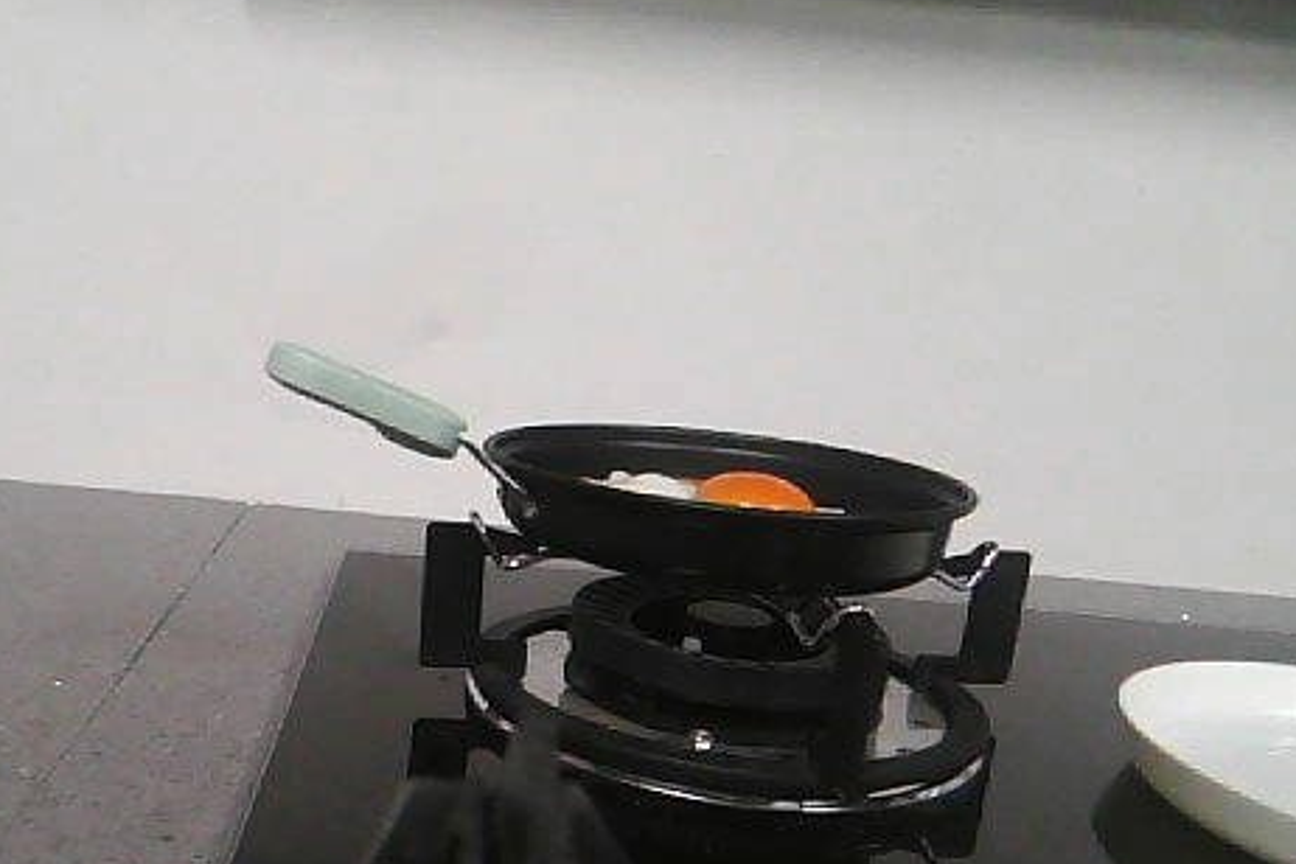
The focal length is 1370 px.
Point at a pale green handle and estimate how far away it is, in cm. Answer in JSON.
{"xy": [366, 399], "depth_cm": 41.0}
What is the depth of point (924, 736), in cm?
45.6
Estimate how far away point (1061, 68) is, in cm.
68.8
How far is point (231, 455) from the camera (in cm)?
73.2
